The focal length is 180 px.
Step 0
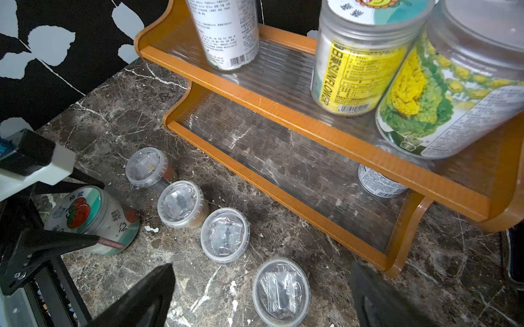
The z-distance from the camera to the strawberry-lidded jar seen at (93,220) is 10.4 inches.
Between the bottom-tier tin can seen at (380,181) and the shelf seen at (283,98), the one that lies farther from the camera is the bottom-tier tin can.
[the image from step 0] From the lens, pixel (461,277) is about 10.1 inches away.
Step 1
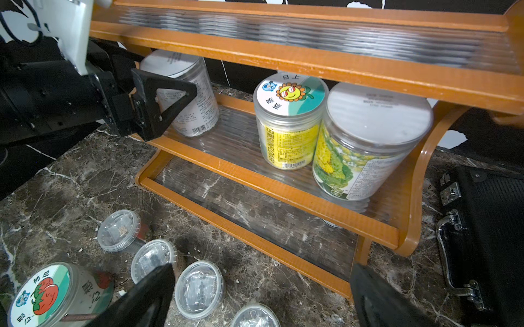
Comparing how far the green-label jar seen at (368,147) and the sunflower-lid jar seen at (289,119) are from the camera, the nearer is the green-label jar.
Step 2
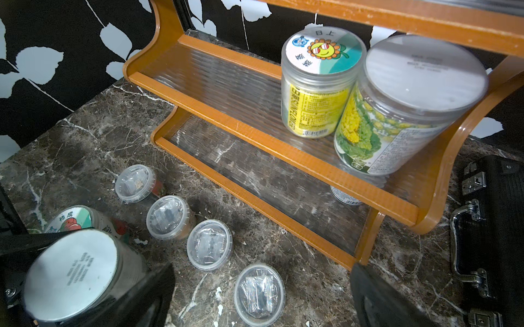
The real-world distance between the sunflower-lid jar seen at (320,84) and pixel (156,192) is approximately 13.5 inches.
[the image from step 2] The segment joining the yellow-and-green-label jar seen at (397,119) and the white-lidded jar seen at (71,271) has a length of 13.6 inches.
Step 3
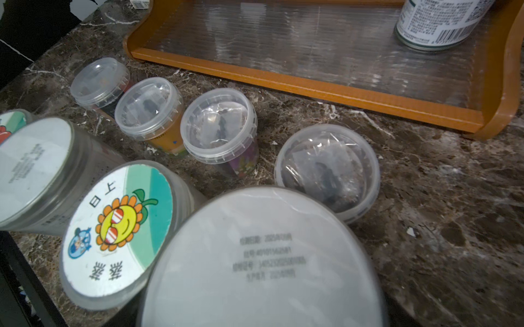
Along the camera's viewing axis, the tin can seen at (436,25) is 7.2 inches out.
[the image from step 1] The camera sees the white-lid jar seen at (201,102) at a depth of 10.9 inches.
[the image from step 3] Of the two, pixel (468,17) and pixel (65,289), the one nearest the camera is pixel (65,289).
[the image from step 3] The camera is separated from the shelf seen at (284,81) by 8.6 inches.
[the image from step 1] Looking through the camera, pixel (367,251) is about 11.5 inches away.
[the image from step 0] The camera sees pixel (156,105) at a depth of 18.9 inches.
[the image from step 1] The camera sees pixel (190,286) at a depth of 10.8 inches.
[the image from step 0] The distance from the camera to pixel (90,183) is 11.5 inches.
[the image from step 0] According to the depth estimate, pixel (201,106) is 18.1 inches from the camera.
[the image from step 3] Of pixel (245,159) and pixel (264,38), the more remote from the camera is pixel (264,38).
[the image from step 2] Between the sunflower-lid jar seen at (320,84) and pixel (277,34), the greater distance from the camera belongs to pixel (277,34).
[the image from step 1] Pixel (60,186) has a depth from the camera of 19.0 inches.
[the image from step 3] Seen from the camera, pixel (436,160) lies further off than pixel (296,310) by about 4.4 inches.
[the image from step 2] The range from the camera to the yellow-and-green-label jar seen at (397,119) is 5.6 inches.
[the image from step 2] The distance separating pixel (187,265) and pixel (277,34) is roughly 23.6 inches.
